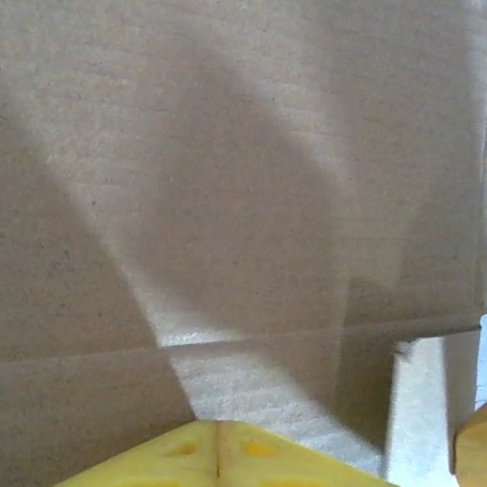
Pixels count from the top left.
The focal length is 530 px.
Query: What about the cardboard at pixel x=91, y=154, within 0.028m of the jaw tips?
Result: no
